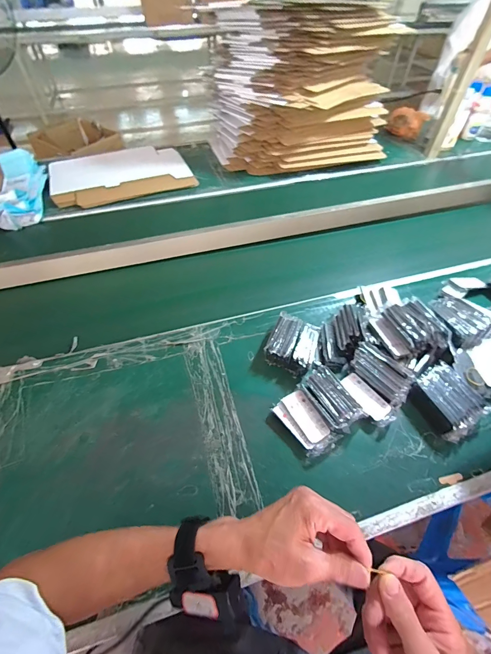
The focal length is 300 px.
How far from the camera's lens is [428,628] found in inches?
10.49

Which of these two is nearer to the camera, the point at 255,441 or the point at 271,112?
the point at 255,441

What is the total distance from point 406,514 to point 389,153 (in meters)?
1.20

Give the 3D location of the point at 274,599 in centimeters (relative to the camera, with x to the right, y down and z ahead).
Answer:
(9.1, 86.5, 95.1)

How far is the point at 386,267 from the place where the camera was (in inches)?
29.27

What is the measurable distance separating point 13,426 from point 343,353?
1.896 feet

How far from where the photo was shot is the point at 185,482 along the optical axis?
0.44 m

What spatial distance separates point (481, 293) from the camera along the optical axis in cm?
68.5

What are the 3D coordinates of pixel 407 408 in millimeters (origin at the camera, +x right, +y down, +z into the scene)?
(274, 138, 507)

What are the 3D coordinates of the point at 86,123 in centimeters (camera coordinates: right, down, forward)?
(-114.3, -146.9, 216.1)

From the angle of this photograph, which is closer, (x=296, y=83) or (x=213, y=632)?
(x=213, y=632)

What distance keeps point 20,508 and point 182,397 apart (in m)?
0.27

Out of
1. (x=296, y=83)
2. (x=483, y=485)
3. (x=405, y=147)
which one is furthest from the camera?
(x=405, y=147)

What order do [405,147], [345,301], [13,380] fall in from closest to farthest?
[13,380] < [345,301] < [405,147]

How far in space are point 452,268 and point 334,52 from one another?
65.6 cm

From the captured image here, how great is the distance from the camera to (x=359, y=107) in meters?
1.02

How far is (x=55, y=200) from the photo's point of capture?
90.8 centimetres

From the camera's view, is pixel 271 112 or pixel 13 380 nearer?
pixel 13 380

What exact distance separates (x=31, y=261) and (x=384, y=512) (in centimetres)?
83.2

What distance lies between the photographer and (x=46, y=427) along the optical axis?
1.627ft

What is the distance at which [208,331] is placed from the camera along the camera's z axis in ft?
2.02

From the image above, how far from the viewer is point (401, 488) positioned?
440 mm

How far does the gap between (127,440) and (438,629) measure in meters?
0.43
